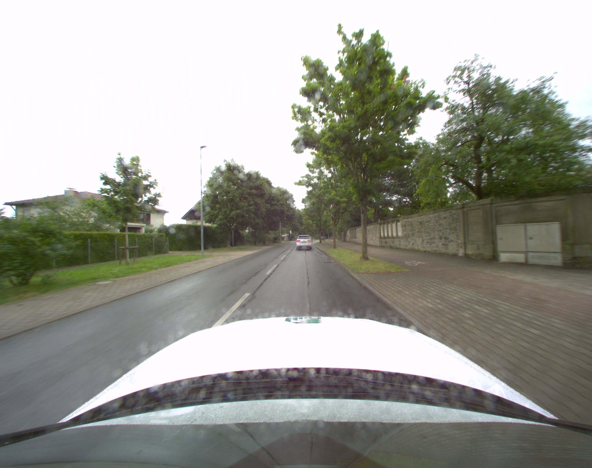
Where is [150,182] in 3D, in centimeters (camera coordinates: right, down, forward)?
(-870, -287, 1291)

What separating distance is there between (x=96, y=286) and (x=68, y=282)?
143cm

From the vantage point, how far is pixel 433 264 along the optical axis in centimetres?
883

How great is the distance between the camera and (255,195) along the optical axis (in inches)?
1051

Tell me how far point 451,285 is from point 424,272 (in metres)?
1.90

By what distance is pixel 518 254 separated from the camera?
7.99 metres

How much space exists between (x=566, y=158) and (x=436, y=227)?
5728 millimetres

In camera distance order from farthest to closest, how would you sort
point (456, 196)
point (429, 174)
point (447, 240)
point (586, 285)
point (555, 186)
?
point (456, 196) → point (429, 174) → point (447, 240) → point (555, 186) → point (586, 285)

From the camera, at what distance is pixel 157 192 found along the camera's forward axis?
13156mm

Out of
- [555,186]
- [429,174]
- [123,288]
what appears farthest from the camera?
[429,174]

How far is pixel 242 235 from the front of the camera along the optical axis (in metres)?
41.5

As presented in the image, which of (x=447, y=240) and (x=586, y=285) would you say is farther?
(x=447, y=240)

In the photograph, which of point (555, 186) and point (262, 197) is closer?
point (555, 186)

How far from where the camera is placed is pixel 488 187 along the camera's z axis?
10296mm

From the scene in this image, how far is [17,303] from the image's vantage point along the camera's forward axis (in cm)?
533

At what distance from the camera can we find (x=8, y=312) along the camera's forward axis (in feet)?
15.1

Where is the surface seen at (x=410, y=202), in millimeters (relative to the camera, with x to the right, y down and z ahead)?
(14378, -3920, 28755)

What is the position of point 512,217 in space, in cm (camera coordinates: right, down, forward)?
(808, -56, 841)

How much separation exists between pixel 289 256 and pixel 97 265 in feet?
37.8

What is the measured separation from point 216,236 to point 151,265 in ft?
64.7

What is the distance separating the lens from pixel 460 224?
33.8 ft

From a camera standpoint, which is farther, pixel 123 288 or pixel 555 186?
pixel 555 186

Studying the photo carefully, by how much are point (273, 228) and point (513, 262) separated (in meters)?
32.5
